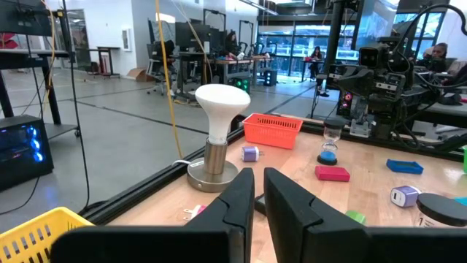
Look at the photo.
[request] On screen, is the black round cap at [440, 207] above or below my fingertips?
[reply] Below.
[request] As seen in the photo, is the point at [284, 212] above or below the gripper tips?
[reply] Below.
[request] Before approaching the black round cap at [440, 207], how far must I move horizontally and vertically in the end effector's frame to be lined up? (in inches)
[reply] Right by 7.9 inches / down by 3.8 inches.
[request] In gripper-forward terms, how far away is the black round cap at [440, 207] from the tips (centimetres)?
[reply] 10.4 centimetres.
